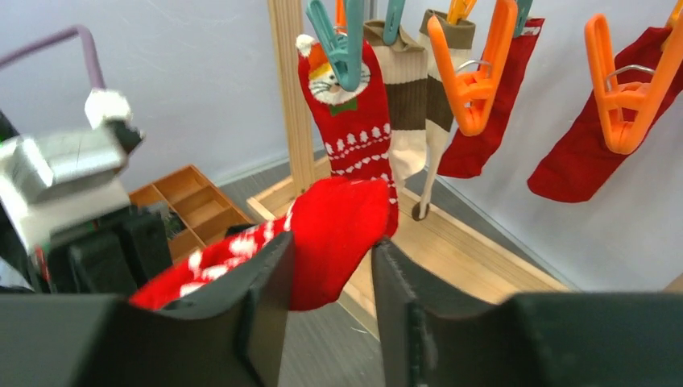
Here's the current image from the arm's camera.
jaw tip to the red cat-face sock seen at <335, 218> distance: 1.6 cm
